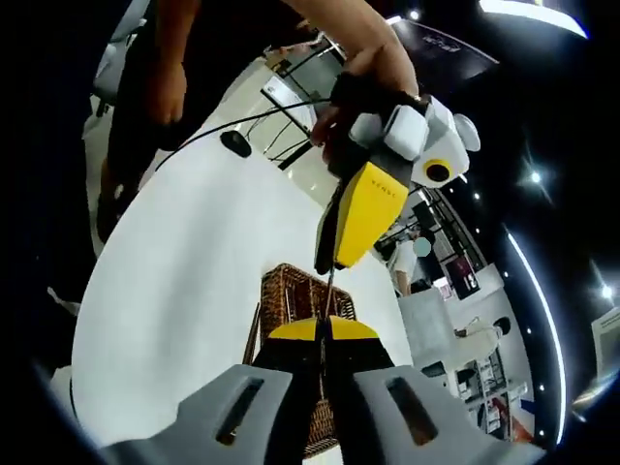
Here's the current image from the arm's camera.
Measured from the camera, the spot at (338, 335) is 8.8 centimeters away.
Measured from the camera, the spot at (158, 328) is 19.3 centimeters away.
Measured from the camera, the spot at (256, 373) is 5.7 centimeters away.
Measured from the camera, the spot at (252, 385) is 5.5 centimeters away.
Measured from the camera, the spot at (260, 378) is 5.6 centimeters away.
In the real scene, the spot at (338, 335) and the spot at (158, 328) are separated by 27.5 centimeters, point to point.
